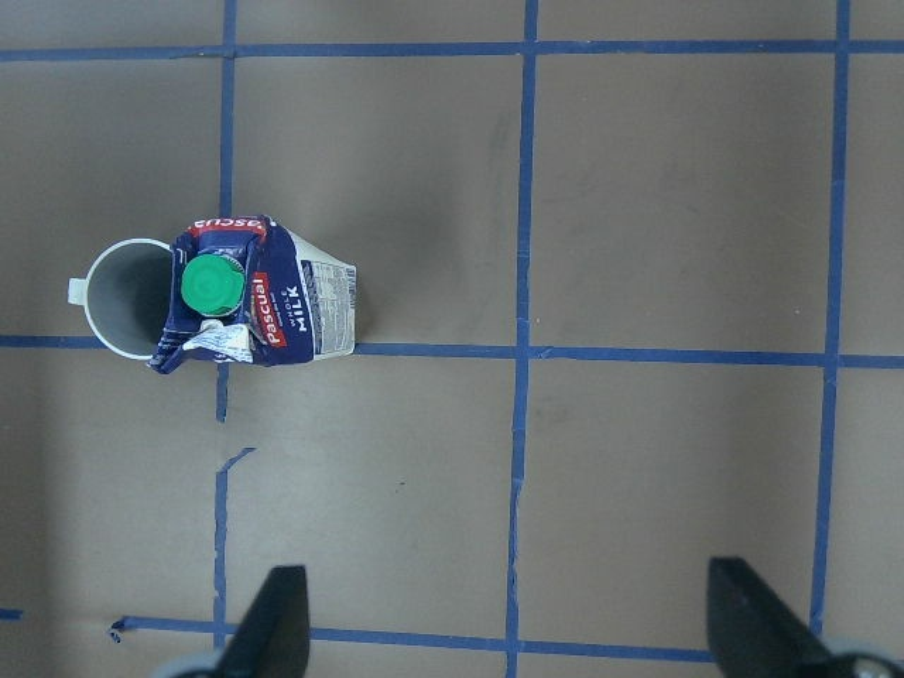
To be in line with the milk seen at <253, 310>, the fingertips should slide 12.2 cm to the left.
Looking down the gripper's axis, the fingertips are behind the milk seen at <253, 310> by 20.4 cm.
